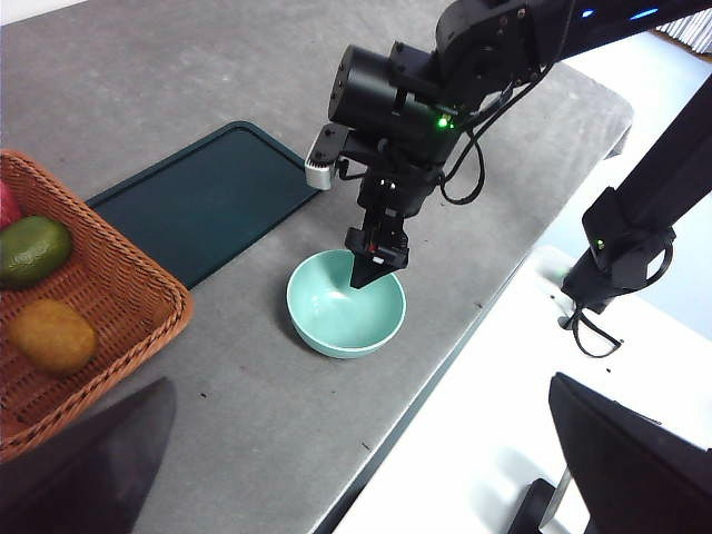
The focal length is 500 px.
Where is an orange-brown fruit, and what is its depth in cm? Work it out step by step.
Position in the image: (50, 335)
Edge pixels: (23, 307), (84, 365)
Apparent size = √((84 - 23)² + (365 - 307)²) = 84 px
True size ≈ 7.0 cm
Depth = focal length · true size / apparent size = 500 · 7.0 / 84 = 41.7 cm
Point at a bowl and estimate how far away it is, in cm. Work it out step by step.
Position in the image: (335, 323)
Edge pixels: (289, 278), (395, 334)
Apparent size = √((395 - 289)² + (334 - 278)²) = 120 px
True size ≈ 12.1 cm
Depth = focal length · true size / apparent size = 500 · 12.1 / 120 = 50.4 cm
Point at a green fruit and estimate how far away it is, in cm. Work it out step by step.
Position in the image: (32, 250)
Edge pixels: (36, 216), (36, 284)
Apparent size = 284 - 216 = 68 px
True size ≈ 6.4 cm
Depth = focal length · true size / apparent size = 500 · 6.4 / 68 = 47.1 cm
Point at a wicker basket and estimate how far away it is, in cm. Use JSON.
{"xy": [124, 289], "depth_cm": 49.2}
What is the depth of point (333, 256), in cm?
54.0
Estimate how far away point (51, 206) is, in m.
0.509
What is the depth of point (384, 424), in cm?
49.2
